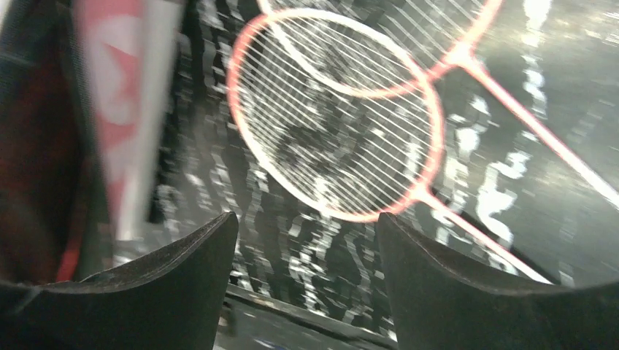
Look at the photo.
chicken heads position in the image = not found
